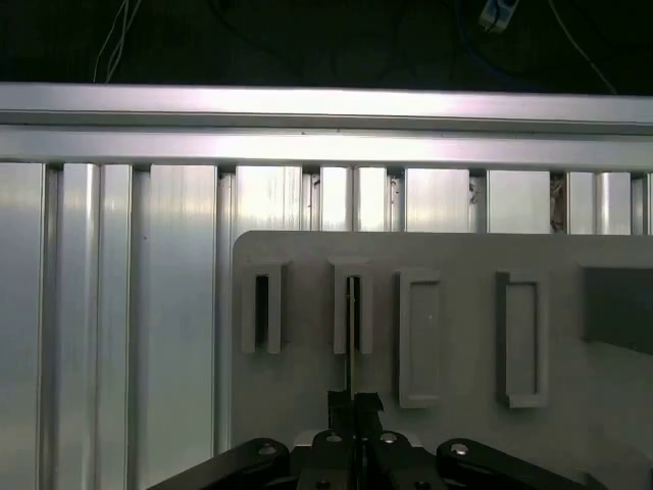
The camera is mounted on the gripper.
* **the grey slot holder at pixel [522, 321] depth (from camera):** 17.4 centimeters
